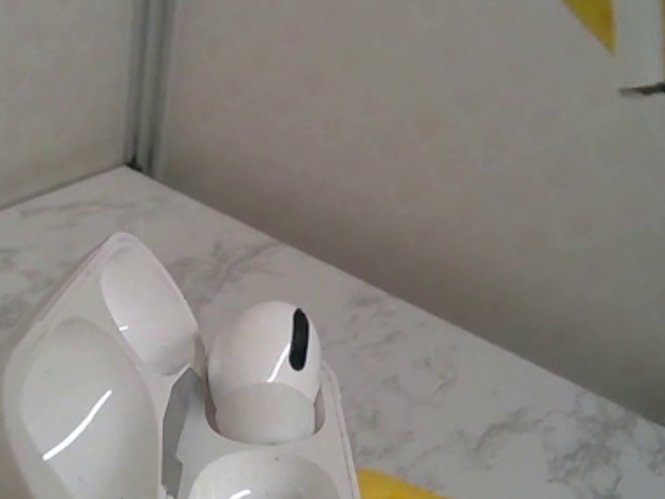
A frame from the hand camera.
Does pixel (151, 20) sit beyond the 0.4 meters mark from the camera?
Yes
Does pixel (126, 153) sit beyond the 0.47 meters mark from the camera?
Yes
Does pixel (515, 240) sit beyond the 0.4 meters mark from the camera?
Yes
